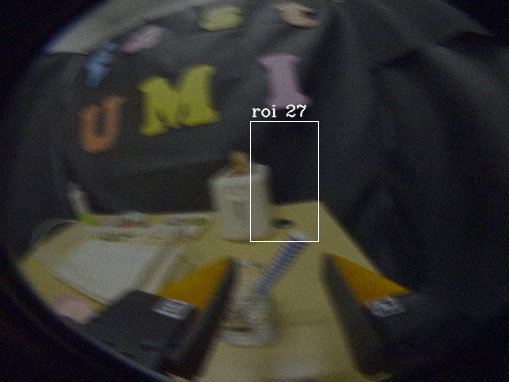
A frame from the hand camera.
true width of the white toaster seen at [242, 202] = 5 inches
